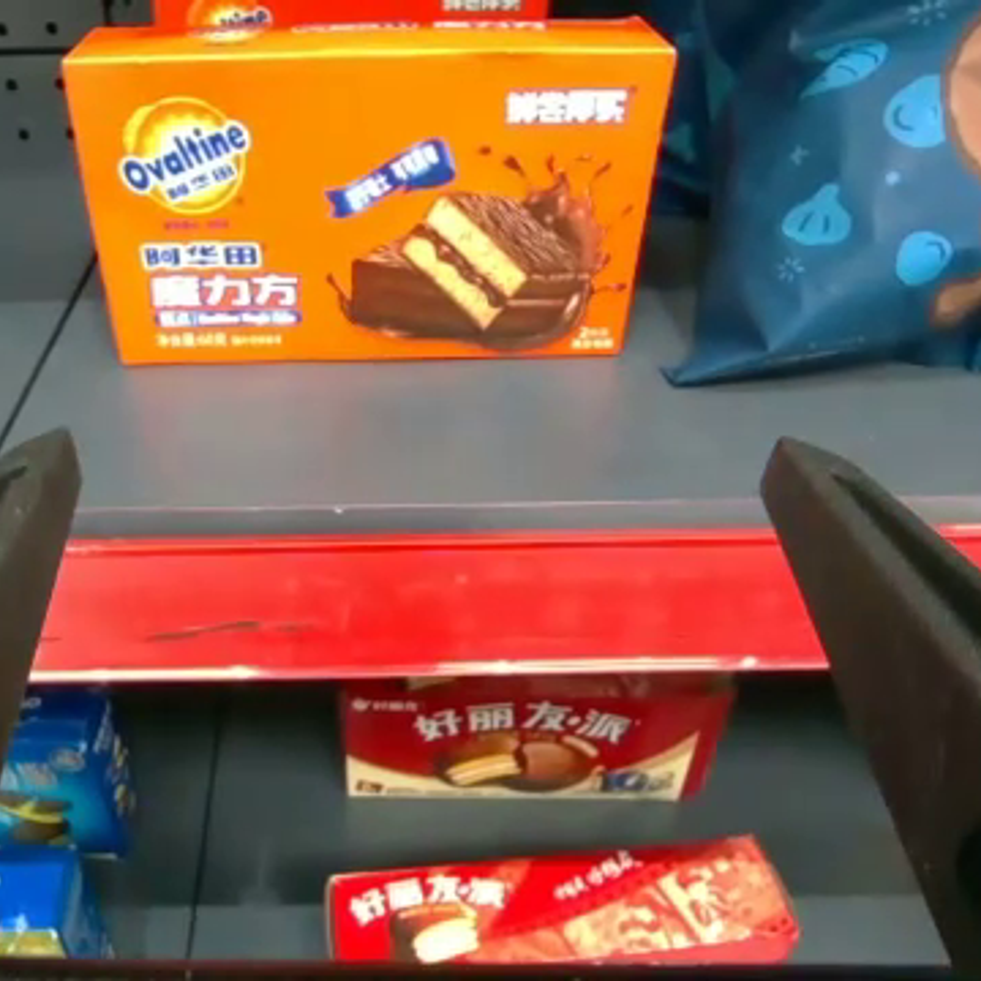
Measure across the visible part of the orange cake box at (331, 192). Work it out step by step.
Real size ~ 17.5 cm
Endpoints: (87, 196), (649, 187)
Apparent size = sqrt((649 - 87)**2 + (196 - 187)**2) = 562 px
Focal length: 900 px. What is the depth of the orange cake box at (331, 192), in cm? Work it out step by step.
Depth = focal length * real size / apparent size = 900 * 17.5 / 562 = 28.0 cm
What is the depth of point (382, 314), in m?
0.30
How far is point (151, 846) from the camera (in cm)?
62.3
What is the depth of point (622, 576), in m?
0.25
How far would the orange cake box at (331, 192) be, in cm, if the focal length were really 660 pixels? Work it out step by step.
Depth = focal length * real size / apparent size = 660 * 17.5 / 562 = 20.6 cm
